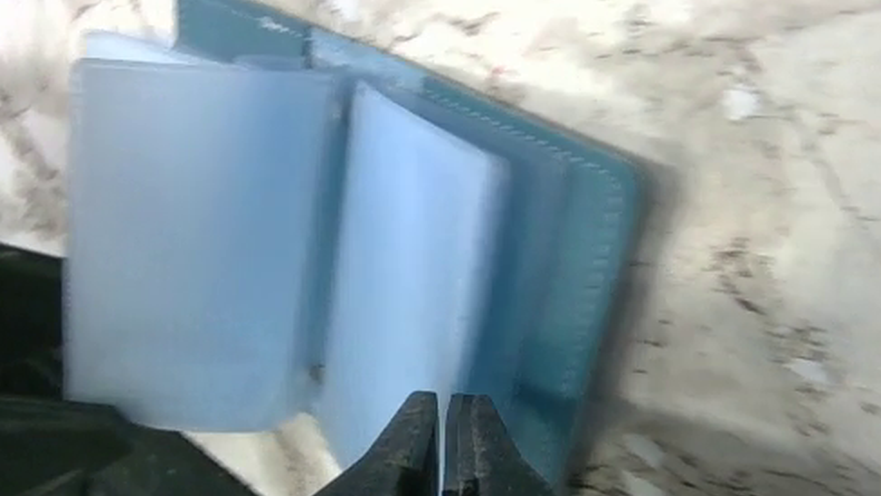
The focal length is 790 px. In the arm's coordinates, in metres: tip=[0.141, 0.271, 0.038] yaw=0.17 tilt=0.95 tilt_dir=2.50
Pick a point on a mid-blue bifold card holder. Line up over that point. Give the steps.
Mid-blue bifold card holder: pixel (351, 236)
Where the gripper would land: (537, 376)
Offset right in the picture ~ -0.045 m
Offset up in the picture ~ 0.028 m
Picture right, in the arm's axes = (cos(yaw), sin(yaw)) = (cos(0.17), sin(0.17)) = (0.986, 0.169)
Picture up, in the arm's axes = (-sin(yaw), cos(yaw)) = (-0.169, 0.986)
Move = offset right * picture right + offset up * picture up = -0.045 * (0.986, 0.169) + 0.028 * (-0.169, 0.986) = (-0.049, 0.020) m
Goal = tip + move = (0.141, 0.271) + (-0.049, 0.020) = (0.092, 0.291) m
Distance to move = sqrt((-0.049)**2 + 0.020**2) = 0.053 m
Lined up before moving (within 0.02 m)? 0.053 >= 0.02, so no
